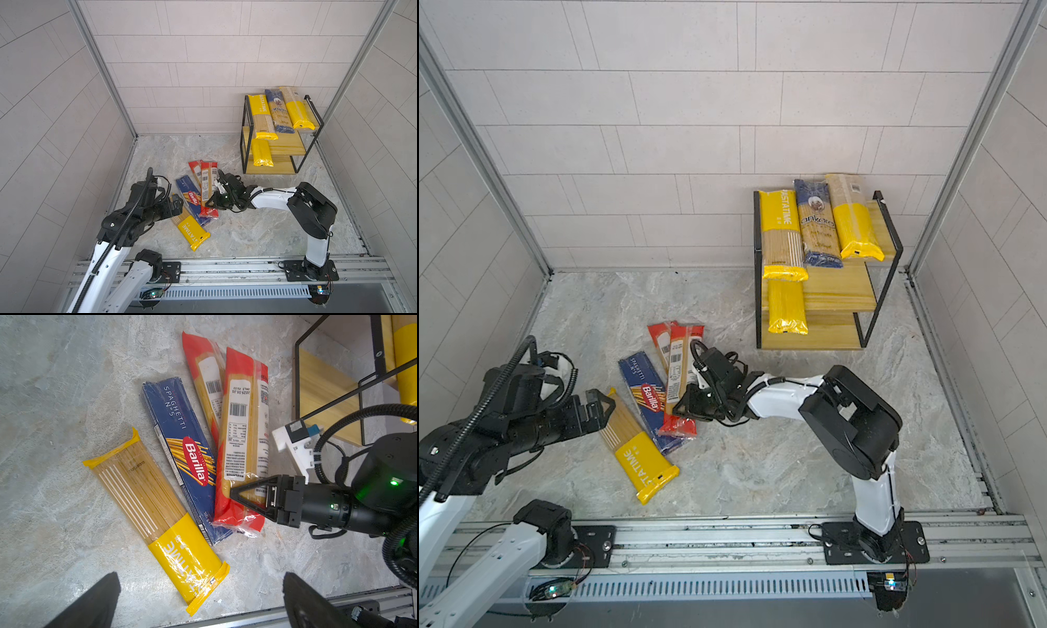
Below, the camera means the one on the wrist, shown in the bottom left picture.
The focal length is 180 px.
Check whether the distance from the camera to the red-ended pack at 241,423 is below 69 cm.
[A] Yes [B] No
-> [A] Yes
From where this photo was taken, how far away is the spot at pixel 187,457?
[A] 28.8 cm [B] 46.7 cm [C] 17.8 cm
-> [A] 28.8 cm
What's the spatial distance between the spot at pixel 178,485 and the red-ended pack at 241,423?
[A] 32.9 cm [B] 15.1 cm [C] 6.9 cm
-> [B] 15.1 cm
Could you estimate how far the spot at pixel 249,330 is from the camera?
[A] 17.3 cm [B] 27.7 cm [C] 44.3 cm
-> [C] 44.3 cm
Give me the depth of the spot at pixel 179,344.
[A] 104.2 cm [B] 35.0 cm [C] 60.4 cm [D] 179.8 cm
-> [B] 35.0 cm
